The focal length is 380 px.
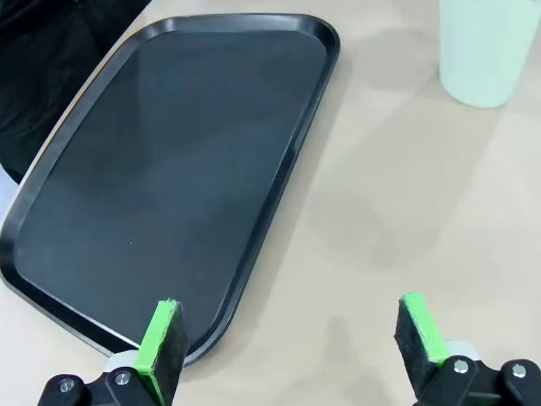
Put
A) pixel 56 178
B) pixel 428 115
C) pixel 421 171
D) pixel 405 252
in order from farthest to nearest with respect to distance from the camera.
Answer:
pixel 56 178, pixel 428 115, pixel 421 171, pixel 405 252

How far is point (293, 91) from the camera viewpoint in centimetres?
31.8

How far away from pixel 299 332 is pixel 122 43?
1.273 ft

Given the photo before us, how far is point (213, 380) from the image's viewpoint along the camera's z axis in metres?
0.22

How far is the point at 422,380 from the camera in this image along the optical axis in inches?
3.82

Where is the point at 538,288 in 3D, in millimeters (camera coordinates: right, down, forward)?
(168, 55, 196)

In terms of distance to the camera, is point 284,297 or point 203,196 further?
point 203,196

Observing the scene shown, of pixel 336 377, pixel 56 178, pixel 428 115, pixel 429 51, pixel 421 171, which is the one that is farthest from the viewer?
pixel 56 178

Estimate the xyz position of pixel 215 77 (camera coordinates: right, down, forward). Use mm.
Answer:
(-53, -119, 352)

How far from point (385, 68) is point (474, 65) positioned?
3.55 inches

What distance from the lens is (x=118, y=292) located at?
0.26 m

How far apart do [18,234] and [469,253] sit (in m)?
0.39

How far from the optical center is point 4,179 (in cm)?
181.9

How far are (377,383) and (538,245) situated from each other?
0.454ft

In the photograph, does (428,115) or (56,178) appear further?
(56,178)

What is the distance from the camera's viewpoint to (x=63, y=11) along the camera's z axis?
1.445 feet

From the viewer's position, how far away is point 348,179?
26.7 centimetres

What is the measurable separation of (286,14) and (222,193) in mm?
207

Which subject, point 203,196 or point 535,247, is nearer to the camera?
point 535,247

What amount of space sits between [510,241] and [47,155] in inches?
16.63

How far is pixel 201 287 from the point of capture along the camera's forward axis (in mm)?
251

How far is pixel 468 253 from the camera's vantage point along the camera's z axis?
0.723ft

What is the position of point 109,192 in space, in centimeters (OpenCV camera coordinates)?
(-14.0, -0.9, 31.4)
